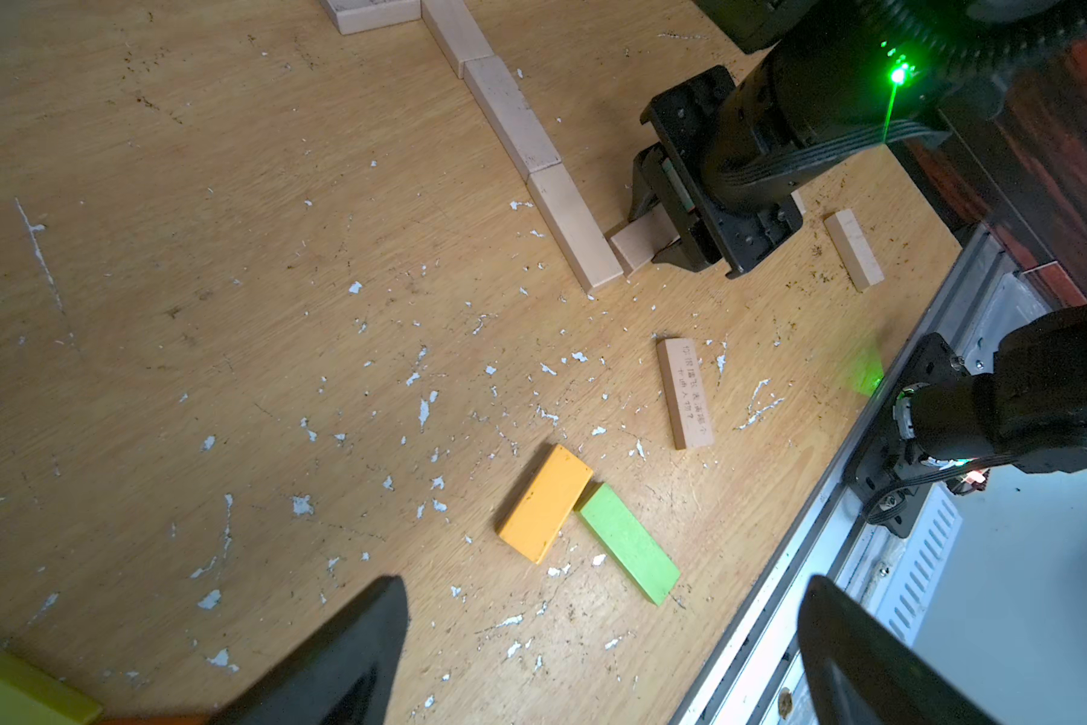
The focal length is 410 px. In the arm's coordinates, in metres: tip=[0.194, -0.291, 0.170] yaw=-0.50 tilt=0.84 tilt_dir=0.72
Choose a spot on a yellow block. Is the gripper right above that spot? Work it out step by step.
Yellow block: pixel (529, 530)
Going straight down, the gripper lands at: (500, 542)
Error right in the image ≈ 0.016 m
Error up in the image ≈ 0.006 m
Image right, in the arm's axes = (cos(yaw), sin(yaw)) = (cos(-0.50), sin(-0.50)) = (0.878, -0.479)
Image up, in the arm's axes = (-sin(yaw), cos(yaw)) = (0.479, 0.878)
Move = error right × image right + error up × image up = 0.016 × (0.878, -0.479) + 0.006 × (0.479, 0.878) = (0.017, -0.002) m
New position = tip + move = (0.194, -0.291) + (0.017, -0.002) = (0.211, -0.293) m
Length of the move = √(0.017² + (-0.002)²) = 0.017 m
Lined up (within 0.02 m)? 0.017 < 0.02, so yes
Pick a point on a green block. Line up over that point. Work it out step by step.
Green block: pixel (606, 515)
Going straight down, the gripper lands at: (500, 542)
Error right in the image ≈ 0.064 m
Error up in the image ≈ 0.013 m
Image right, in the arm's axes = (cos(yaw), sin(yaw)) = (cos(-0.50), sin(-0.50)) = (0.878, -0.479)
Image up, in the arm's axes = (-sin(yaw), cos(yaw)) = (0.479, 0.878)
Move = error right × image right + error up × image up = 0.064 × (0.878, -0.479) + 0.013 × (0.479, 0.878) = (0.062, -0.019) m
New position = tip + move = (0.194, -0.291) + (0.062, -0.019) = (0.256, -0.310) m
Length of the move = √(0.062² + (-0.019)²) = 0.065 m
Lined up before the move (within 0.02 m)? 0.065 ≥ 0.02, so no
